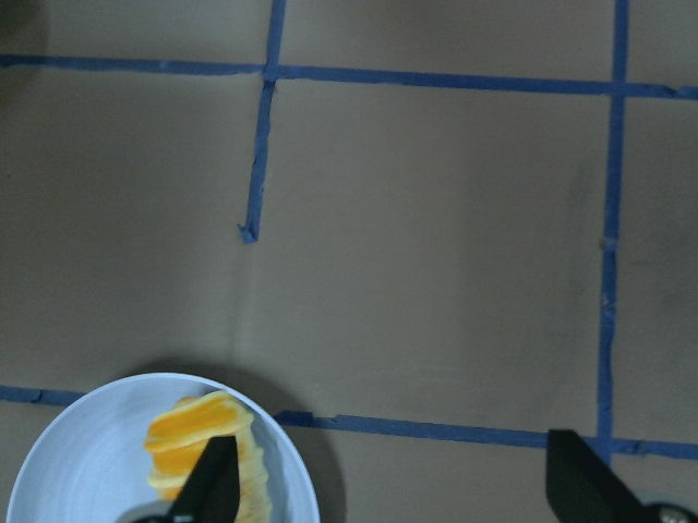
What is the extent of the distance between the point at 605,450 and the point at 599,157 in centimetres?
19.4

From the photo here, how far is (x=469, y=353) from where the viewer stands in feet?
1.107

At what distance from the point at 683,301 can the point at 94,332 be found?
39.9 cm

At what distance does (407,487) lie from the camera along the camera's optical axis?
1.088 ft

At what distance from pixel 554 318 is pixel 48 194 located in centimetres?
36.3

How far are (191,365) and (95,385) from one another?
69 mm

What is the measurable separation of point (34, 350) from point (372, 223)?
0.826 ft

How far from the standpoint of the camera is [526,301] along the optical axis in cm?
33.9

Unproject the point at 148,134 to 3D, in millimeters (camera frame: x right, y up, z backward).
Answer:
(-145, 91, -363)

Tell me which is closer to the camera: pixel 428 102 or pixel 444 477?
pixel 444 477

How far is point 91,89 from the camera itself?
1.208 ft

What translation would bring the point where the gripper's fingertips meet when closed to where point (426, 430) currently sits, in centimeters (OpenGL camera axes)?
(3.8, -5.4, -17.4)

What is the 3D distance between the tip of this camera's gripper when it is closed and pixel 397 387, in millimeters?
181

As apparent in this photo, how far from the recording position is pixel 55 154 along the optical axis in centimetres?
36.5

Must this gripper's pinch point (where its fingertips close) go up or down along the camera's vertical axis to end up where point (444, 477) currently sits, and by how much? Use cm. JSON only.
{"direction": "down", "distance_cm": 8.4}

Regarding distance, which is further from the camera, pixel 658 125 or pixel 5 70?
pixel 5 70

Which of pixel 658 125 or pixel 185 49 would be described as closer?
pixel 658 125

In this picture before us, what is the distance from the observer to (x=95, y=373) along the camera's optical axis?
349 mm

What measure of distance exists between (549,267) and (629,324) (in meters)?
0.064

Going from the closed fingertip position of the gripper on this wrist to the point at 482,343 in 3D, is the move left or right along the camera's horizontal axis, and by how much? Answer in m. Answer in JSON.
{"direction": "right", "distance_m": 0.076}

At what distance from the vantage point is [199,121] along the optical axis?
1.186 feet

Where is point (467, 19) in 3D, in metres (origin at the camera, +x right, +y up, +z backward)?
(0.082, 0.172, -0.360)

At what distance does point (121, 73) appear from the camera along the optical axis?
368 millimetres

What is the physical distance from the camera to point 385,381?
0.339 metres

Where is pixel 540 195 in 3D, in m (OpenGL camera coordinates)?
(0.128, 0.045, -0.345)
